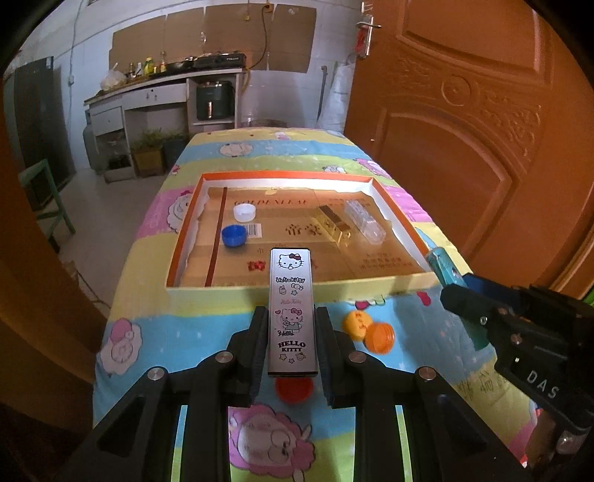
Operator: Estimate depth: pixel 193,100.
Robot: about 119.3cm
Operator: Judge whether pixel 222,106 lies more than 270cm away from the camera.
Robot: nope
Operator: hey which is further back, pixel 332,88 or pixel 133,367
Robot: pixel 332,88
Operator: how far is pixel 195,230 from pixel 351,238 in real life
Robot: about 20.9cm
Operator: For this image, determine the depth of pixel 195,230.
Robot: about 28.5cm
